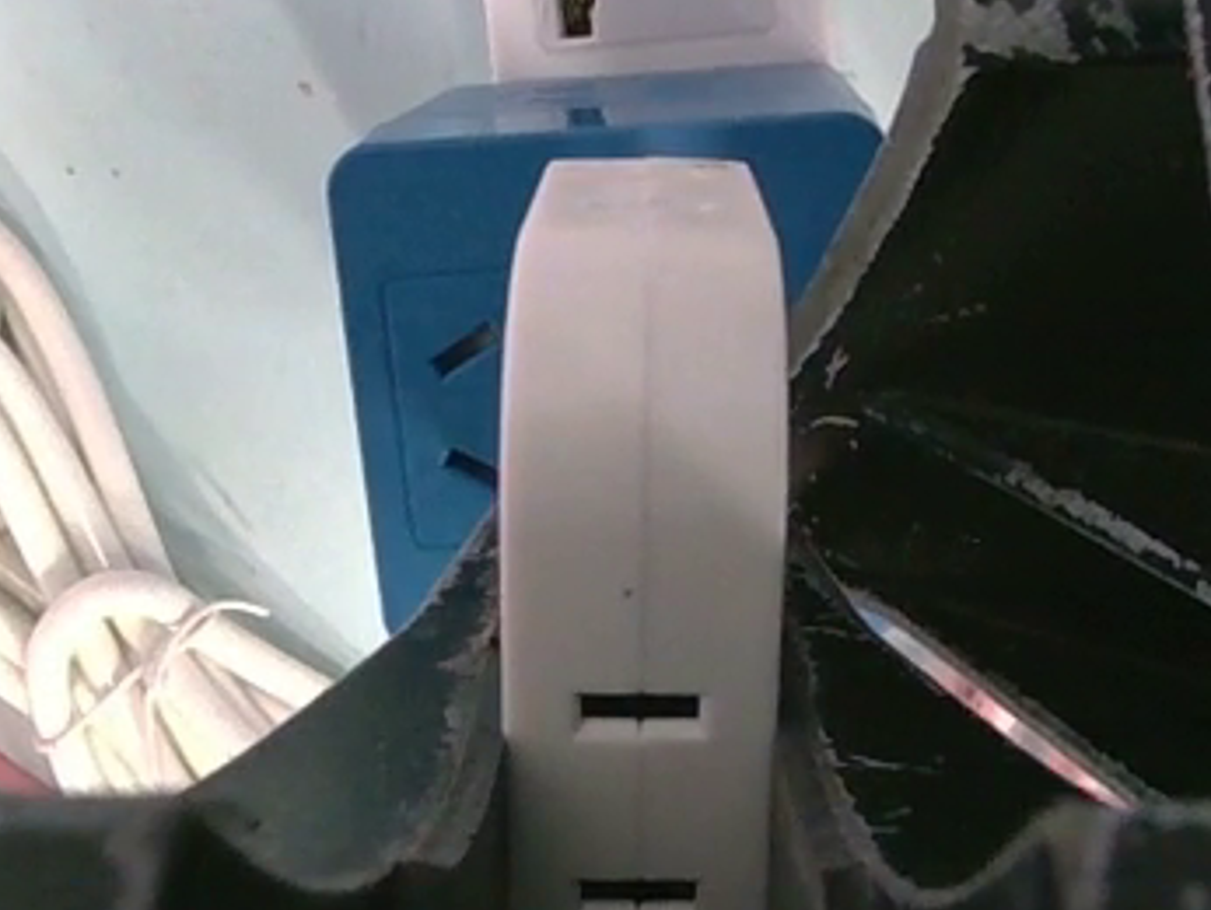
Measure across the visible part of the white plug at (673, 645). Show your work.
True span ≈ 1.7 cm
Opposite edges: (502, 645), (775, 645)
Apparent span = 775 − 502 = 273 px
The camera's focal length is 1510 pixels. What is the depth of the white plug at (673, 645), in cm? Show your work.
Distance from the camera = focal length × true span / apparent span = 1510 × 1.7 / 273 = 9.4 cm
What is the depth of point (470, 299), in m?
0.159
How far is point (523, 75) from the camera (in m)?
0.216
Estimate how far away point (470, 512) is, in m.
0.165
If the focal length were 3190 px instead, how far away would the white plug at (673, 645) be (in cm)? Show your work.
Distance from the camera = focal length × true span / apparent span = 3190 × 1.7 / 273 = 19.9 cm
